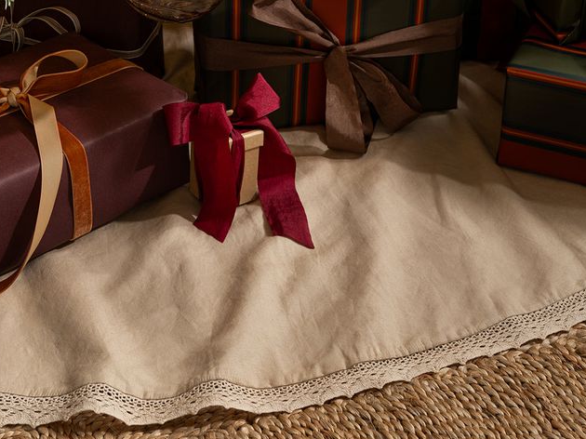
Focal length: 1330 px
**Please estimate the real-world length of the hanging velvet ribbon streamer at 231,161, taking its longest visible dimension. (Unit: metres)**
0.20

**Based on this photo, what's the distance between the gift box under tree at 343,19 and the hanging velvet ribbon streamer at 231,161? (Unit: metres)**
0.24

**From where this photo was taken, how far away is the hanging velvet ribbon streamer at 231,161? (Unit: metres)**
1.48

